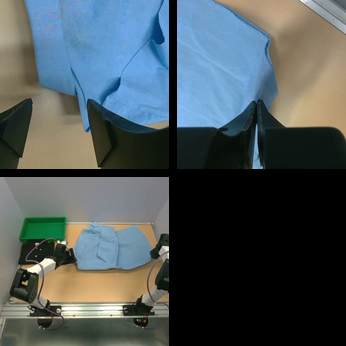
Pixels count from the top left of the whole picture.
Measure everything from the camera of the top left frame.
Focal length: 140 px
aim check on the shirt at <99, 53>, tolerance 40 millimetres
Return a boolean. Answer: False
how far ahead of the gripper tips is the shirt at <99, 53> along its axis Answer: 79 millimetres
